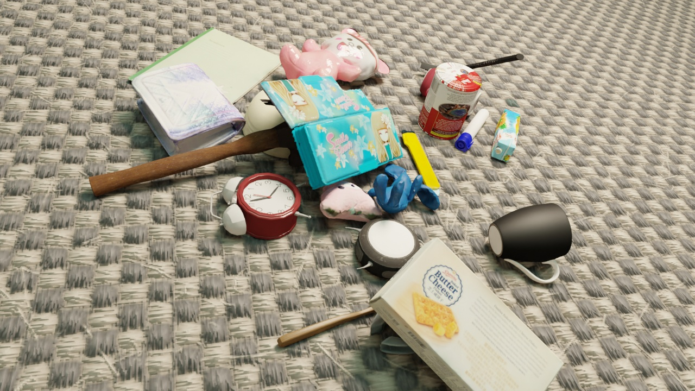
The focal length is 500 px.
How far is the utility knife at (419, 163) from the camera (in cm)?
87.9
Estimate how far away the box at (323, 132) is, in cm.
78.7
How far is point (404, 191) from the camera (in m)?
0.732
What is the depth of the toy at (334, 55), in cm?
99.0
